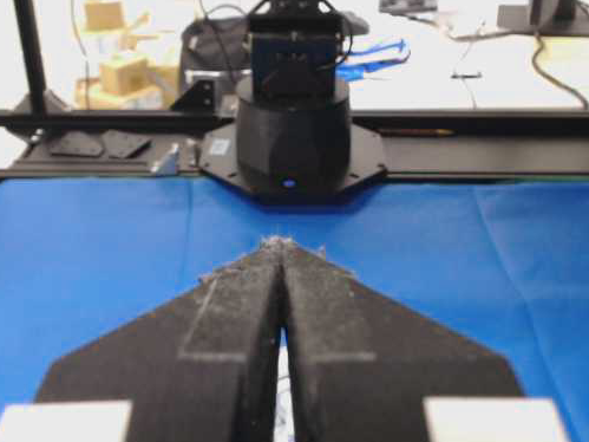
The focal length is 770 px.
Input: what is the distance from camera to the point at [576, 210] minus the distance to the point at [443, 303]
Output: ~13 centimetres.
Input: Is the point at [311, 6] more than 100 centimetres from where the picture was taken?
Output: No.
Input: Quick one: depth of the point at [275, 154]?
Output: ~77 centimetres.
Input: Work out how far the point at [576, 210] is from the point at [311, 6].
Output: ~33 centimetres.
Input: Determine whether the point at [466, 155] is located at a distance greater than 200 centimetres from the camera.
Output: No.
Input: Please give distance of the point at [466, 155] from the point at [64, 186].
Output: ~45 centimetres.
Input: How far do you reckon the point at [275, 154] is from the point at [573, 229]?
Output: ~29 centimetres.
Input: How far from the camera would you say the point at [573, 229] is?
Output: ~73 centimetres.
